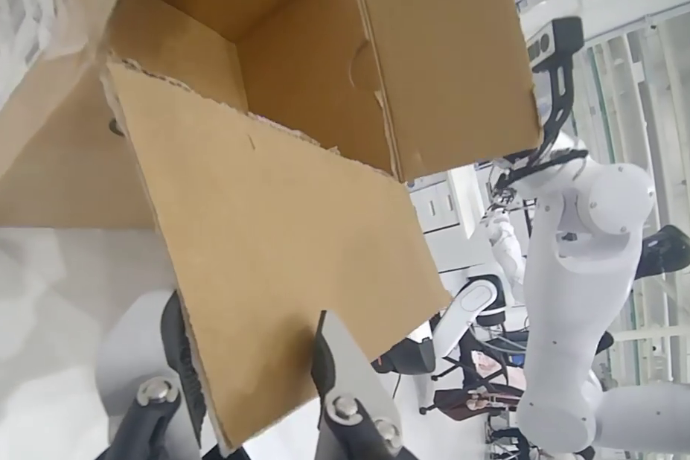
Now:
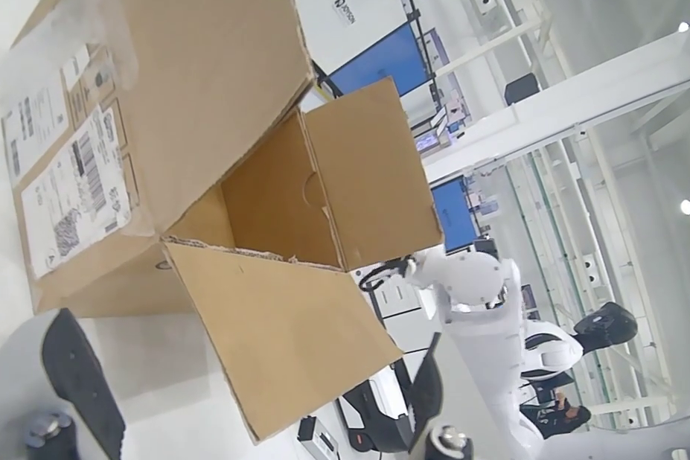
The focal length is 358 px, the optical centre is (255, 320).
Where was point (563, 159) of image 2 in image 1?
[626, 58]
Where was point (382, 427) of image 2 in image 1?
[404, 350]
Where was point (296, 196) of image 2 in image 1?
[341, 73]
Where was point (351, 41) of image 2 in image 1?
out of view
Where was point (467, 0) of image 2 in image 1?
out of view
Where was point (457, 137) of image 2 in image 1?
hidden
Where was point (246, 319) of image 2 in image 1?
[284, 251]
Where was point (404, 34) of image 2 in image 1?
out of view
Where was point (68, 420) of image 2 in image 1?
moved
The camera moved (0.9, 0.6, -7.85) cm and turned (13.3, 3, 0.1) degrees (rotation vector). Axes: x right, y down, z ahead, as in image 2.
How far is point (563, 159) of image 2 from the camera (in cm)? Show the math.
Same point in image 1: (626, 58)
Lens distortion: too large to triangulate
Estimated depth ≈ 519.1 cm
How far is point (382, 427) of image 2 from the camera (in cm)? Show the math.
Same point in image 1: (404, 350)
Lens distortion: small
Without the rotation = (404, 350) rotated by (-13.3, -3, -0.1) degrees = (389, 435)
Parallax in y = 435 - 427 = 8 px, too small to triangulate
Estimated depth ≈ 192.4 cm
